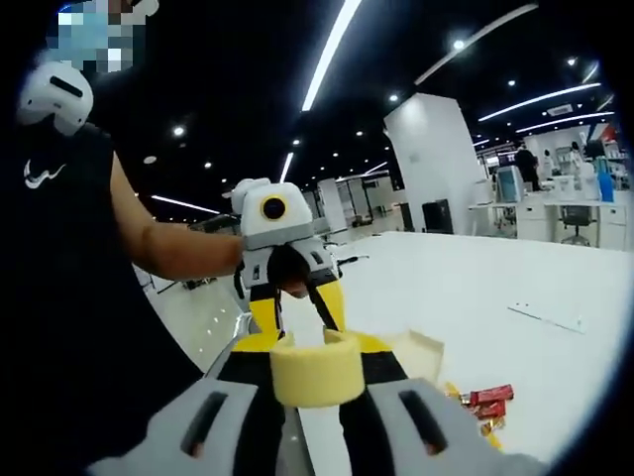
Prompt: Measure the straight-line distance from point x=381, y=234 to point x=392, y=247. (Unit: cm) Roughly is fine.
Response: 60 centimeters

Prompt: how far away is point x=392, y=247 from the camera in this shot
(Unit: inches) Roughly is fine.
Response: 54 inches

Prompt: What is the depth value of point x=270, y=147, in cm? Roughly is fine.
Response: 386 centimeters

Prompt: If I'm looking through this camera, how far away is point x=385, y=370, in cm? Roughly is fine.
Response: 7 centimeters

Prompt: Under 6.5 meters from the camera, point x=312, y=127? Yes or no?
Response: Yes

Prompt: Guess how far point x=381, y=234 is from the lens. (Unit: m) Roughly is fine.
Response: 1.96 meters

